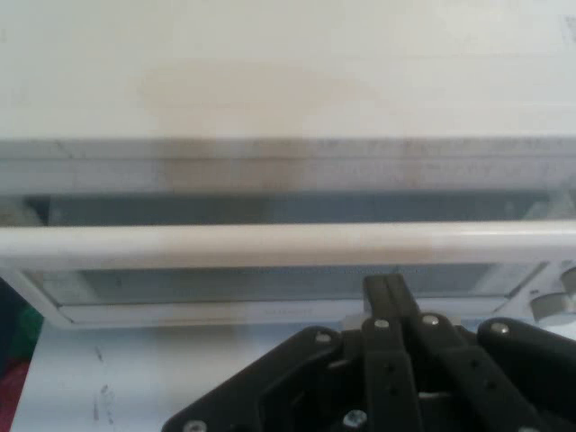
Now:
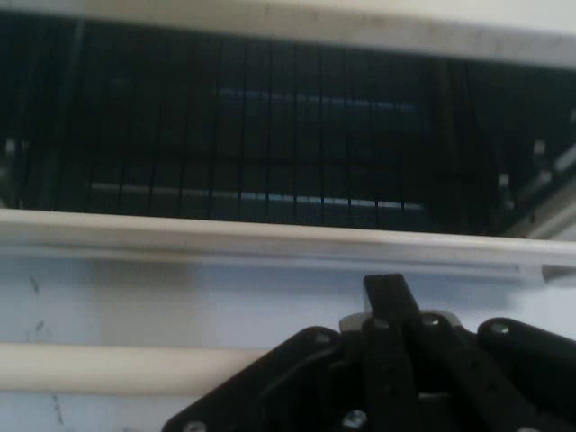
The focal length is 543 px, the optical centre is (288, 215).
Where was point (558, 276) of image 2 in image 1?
[545, 315]
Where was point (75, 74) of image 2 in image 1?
hidden
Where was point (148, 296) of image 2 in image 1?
[192, 358]
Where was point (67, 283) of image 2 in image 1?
[125, 352]
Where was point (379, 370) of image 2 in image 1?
on the gripper
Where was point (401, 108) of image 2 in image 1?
hidden
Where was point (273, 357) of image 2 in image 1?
on the gripper
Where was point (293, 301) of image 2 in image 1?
hidden
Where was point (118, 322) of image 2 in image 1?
[168, 382]
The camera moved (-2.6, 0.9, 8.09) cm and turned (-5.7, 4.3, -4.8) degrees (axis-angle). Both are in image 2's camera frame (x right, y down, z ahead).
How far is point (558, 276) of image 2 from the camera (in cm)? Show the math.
In image 1: (545, 315)
Lens distortion: small
Corrected for the turn = (545, 315) rotated by (5.7, -4.3, 4.8) degrees = (487, 276)
Parallax in x = 487 − 558 = -71 px
Pixels from centre = 487 − 288 = 199 px
Depth = (focal length × move right − pixels from centre × move ahead) ÷ parallax = (543 × (-2.6) − 199 × 8.09) ÷ (-71) = (-1411.8 − 1609.91) ÷ (-71) = -3021.71 ÷ (-71) = 42.6 cm
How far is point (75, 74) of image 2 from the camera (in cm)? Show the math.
In image 1: hidden, so can't triangulate
Depth by eye ≈ 48.4 cm
